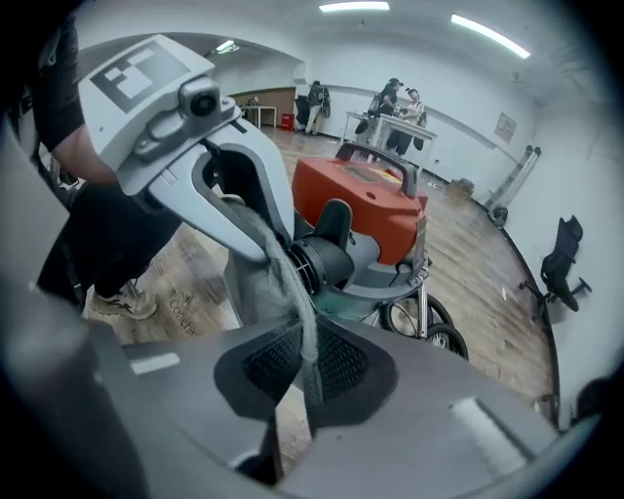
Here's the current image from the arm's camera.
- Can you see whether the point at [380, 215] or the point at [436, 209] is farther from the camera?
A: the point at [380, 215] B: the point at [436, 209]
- B
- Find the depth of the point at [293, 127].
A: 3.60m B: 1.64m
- A
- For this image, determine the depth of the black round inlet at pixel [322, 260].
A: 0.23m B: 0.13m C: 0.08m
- B
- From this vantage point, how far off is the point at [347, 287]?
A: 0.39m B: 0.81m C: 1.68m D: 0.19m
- D
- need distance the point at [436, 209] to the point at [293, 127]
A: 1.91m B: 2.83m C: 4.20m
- C
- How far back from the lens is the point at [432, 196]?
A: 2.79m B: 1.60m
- B
